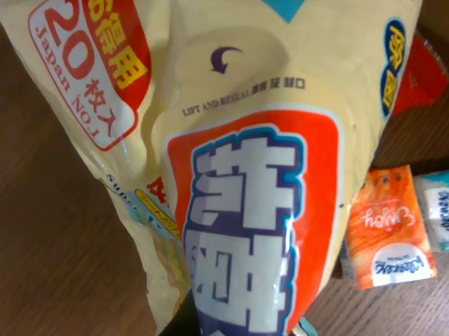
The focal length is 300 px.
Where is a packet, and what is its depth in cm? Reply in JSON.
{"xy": [385, 256], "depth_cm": 18.9}
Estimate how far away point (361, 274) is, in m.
0.19
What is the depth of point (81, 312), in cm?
21.7
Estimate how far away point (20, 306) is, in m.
0.22
